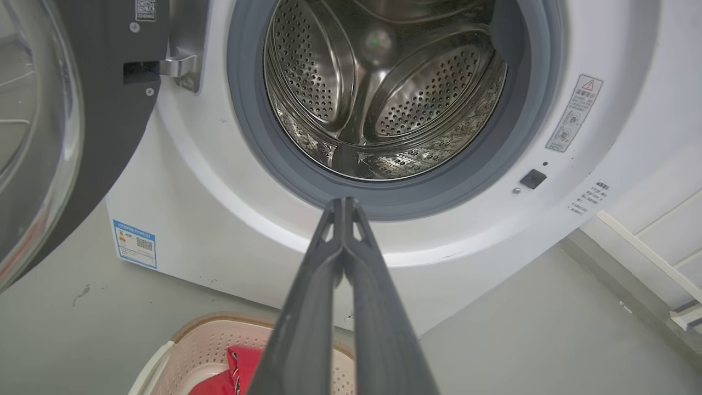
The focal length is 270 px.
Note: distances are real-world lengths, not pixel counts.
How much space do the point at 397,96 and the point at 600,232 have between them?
166.9cm

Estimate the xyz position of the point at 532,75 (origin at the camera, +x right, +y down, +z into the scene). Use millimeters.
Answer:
(179, -112, 258)

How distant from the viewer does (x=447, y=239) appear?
15.86 inches

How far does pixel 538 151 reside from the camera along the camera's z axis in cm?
30.8

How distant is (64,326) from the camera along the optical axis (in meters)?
0.409

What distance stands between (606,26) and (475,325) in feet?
2.507

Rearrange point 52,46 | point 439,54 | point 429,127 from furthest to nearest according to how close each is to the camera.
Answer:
point 429,127 → point 439,54 → point 52,46

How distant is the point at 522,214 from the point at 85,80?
1.538ft

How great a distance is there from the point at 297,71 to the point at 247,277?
0.481 m

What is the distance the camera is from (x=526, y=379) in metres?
0.690

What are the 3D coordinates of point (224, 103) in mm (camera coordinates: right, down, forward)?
(-142, -99, 307)

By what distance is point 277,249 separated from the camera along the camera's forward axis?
1.384 ft

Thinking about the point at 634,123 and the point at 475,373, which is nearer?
the point at 634,123

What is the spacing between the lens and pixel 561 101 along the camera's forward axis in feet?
0.891

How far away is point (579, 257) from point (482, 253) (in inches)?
56.13

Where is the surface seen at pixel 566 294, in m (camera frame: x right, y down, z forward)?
(0.876, 0.416, 1.060)

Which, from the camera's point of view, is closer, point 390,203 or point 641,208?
point 390,203

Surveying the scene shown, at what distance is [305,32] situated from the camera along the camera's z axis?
60.5 cm

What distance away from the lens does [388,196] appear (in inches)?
15.83

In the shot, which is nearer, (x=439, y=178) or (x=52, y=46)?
(x=52, y=46)

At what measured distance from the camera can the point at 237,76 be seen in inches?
11.23

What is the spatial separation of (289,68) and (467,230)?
1.781 feet

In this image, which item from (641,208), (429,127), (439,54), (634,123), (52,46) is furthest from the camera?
(641,208)
